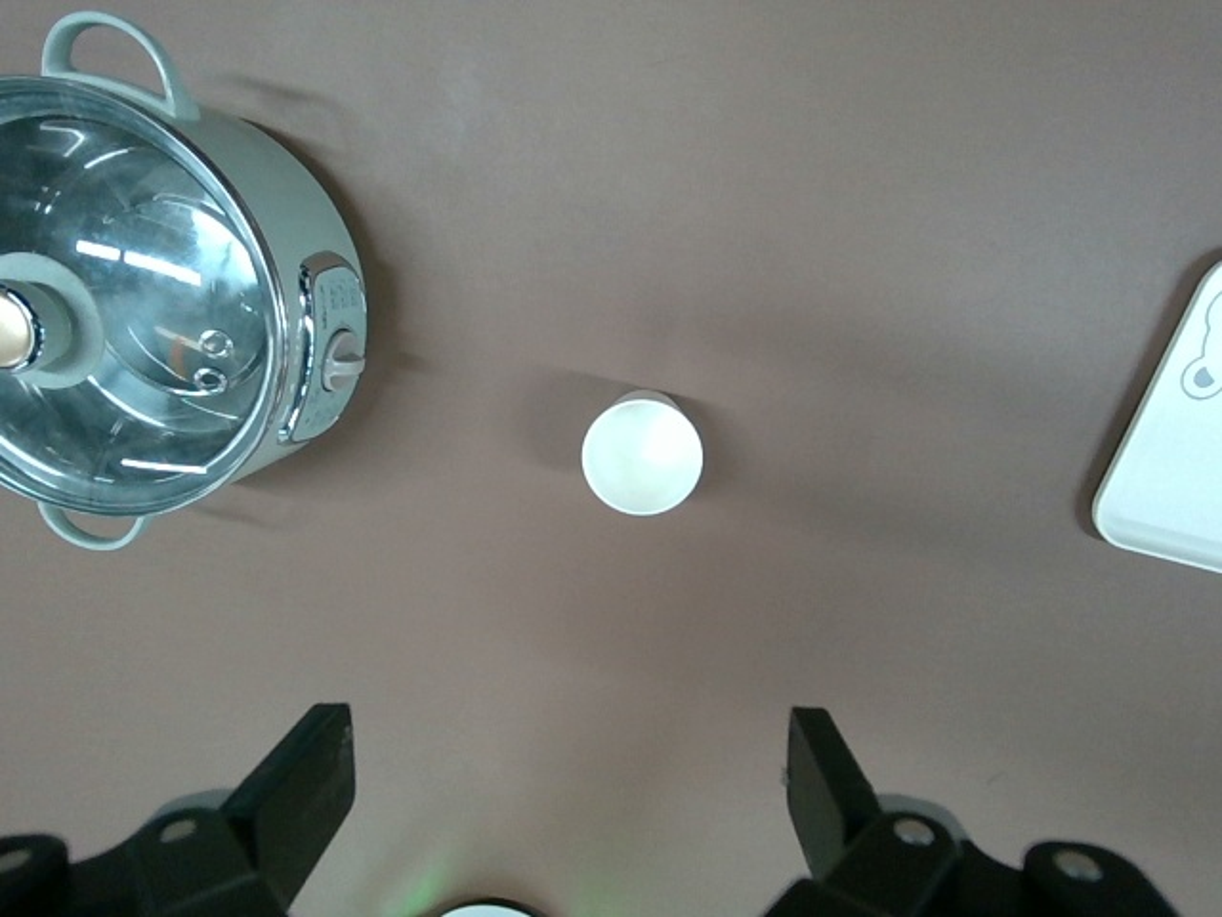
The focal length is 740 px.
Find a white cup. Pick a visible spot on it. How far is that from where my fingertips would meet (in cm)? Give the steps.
Where the fingertips would meet: at (570, 746), depth: about 16.4 cm
White cup: at (642, 453), depth: about 47.9 cm
Forward = object depth - fingertip depth = 47.9 - 16.4 = 31.5 cm
Right of the fingertips: about 2.7 cm
Down from the fingertips: about -7.1 cm
Total distance = sqrt(forward^2 + right^2 + down^2) = sqrt(31.5^2 + 2.7^2 + (-7.1)^2) = 32.4 cm
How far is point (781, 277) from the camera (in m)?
0.516
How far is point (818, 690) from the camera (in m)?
0.611
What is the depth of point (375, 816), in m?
0.675
